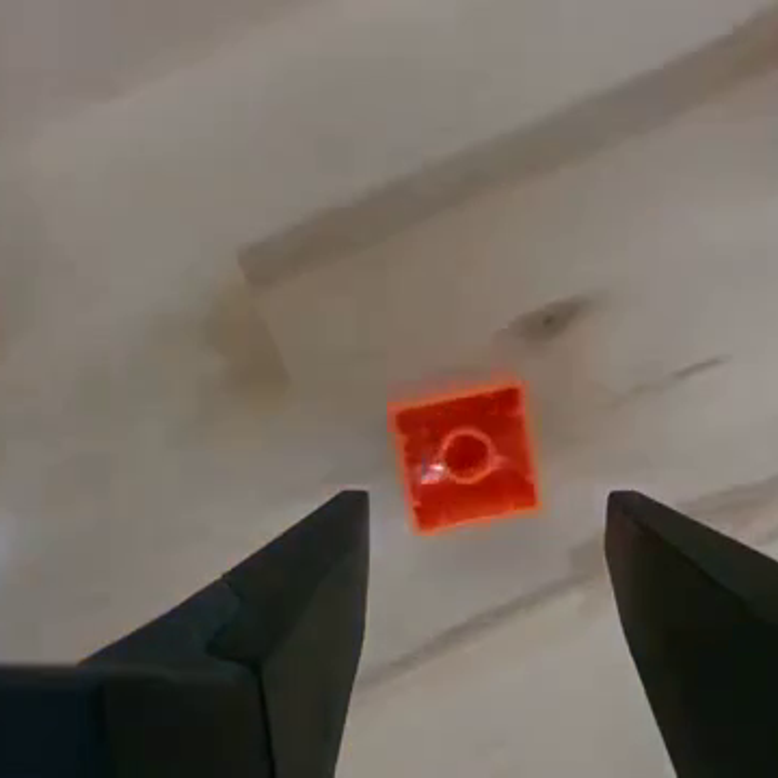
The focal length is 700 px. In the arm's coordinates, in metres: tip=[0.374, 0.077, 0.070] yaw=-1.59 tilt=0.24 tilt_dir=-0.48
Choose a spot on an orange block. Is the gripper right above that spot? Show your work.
Orange block: pixel (461, 435)
Where the gripper would land: (446, 445)
Offset right in the picture ≈ 0.004 m
Offset up in the picture ≈ 0.003 m
Picture right, in the arm's axes = (cos(yaw), sin(yaw)) = (cos(-1.59), sin(-1.59)) = (-0.019, -1.000)
Picture up, in the arm's axes = (-sin(yaw), cos(yaw)) = (1.000, -0.019)
Move = offset right × picture right + offset up × picture up = 0.004 × (-0.019, -1.000) + 0.003 × (1.000, -0.019) = (0.003, -0.004) m
Goal = tip + move = (0.374, 0.077) + (0.003, -0.004) = (0.377, 0.073) m
Distance to move = √(0.003² + (-0.004)²) = 0.005 m
Lined up (within 0.02 m)? 0.005 < 0.02, so yes
